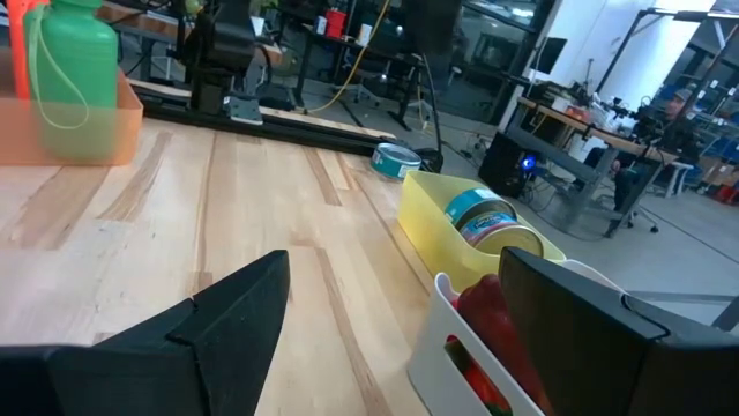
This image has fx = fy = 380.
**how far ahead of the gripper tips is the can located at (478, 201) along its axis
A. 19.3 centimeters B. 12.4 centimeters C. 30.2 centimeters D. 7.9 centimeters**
C

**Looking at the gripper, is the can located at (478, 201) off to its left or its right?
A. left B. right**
B

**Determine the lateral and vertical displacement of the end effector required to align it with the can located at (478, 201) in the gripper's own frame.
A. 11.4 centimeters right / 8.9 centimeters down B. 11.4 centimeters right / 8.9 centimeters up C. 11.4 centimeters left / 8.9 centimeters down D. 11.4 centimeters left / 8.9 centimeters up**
A

